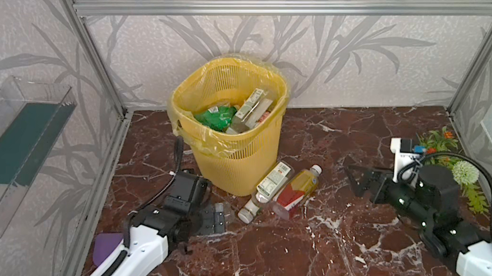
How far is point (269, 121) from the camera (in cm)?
82.1
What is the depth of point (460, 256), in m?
0.559
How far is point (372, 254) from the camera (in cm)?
90.4
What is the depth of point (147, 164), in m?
1.085
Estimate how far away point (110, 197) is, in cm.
101.4
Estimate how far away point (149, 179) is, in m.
1.055
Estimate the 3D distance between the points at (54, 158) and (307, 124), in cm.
74.9
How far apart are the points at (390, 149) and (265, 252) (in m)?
0.421
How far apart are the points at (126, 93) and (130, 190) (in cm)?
37.5
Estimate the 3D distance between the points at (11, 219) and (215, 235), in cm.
45.8
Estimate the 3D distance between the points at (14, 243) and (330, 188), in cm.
78.9
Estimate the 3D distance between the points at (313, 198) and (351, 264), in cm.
20.8
